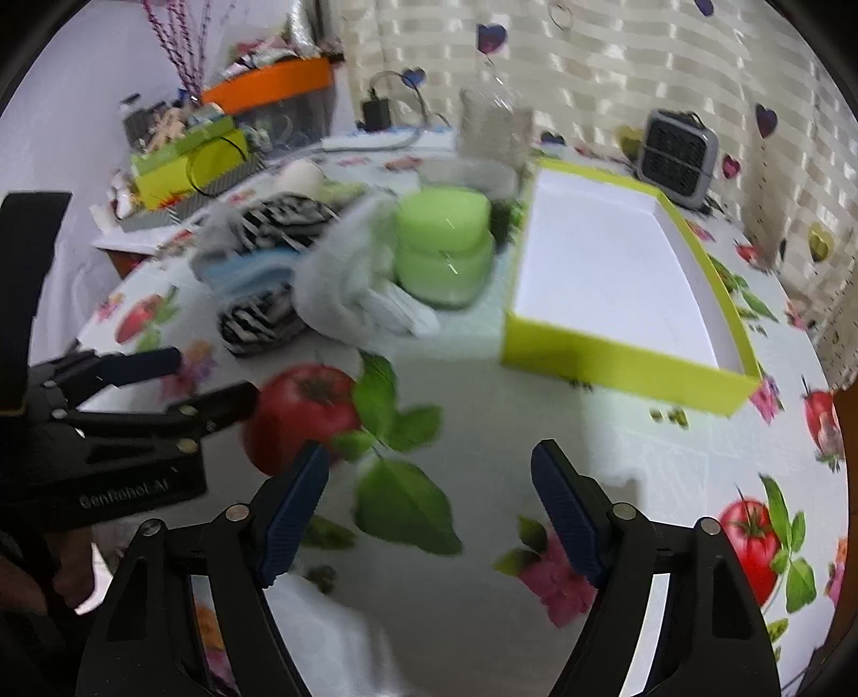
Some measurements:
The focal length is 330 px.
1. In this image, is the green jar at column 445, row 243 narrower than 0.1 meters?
Yes.
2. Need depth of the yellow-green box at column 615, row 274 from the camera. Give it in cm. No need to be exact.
The depth is 21 centimeters.
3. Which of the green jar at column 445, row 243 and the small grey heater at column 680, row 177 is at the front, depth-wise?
It's the green jar.
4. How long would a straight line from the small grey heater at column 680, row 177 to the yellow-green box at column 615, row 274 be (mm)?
Straight line: 298 millimeters.
